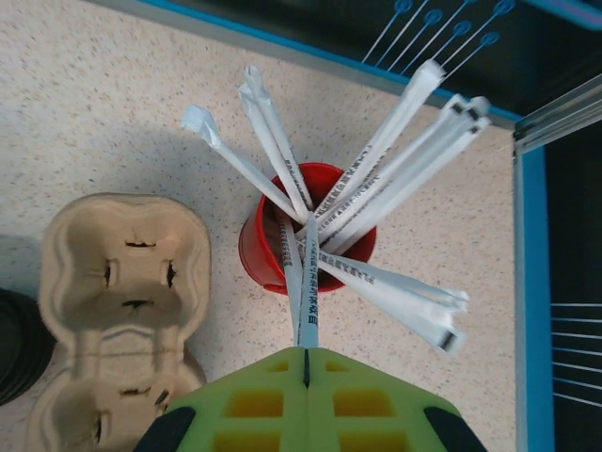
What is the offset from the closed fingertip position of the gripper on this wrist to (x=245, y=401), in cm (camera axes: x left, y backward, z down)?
(1.2, 2.3, -0.2)

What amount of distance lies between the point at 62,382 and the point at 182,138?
0.241 metres

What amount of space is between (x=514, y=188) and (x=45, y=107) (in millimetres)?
564

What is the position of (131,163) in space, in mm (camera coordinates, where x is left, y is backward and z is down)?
(166, -355, -64)

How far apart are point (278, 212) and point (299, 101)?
18.2 cm

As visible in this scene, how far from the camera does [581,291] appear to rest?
1.474ft

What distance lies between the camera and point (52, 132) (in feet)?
1.113

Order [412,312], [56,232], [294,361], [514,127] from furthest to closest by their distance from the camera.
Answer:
[514,127]
[56,232]
[412,312]
[294,361]

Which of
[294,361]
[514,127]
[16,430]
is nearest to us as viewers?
[294,361]

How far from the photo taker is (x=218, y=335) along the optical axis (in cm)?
34.9

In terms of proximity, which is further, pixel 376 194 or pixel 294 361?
pixel 376 194

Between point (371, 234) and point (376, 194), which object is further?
point (371, 234)

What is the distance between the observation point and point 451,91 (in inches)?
19.89

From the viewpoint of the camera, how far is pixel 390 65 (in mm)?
471

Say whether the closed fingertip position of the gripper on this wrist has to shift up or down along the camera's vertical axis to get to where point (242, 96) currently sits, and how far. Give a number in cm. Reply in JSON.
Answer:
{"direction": "up", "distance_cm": 10.7}

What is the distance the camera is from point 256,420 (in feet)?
0.193

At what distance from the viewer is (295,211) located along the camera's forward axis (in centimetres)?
29.6

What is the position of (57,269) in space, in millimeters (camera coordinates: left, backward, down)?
(157, -235, 26)

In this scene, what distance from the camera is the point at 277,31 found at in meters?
0.436

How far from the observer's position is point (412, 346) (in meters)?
0.405

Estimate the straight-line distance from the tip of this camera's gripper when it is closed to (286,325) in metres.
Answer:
0.284

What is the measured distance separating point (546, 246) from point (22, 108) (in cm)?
63.0

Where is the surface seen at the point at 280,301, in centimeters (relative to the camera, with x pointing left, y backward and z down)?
(2.2, -37.2, 7.3)

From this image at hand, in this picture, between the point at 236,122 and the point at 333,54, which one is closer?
the point at 236,122

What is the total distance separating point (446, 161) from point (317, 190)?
4.40 inches

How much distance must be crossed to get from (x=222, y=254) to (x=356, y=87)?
0.260 m

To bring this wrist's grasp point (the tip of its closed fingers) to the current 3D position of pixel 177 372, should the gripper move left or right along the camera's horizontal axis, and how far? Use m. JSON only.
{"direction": "left", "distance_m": 0.085}
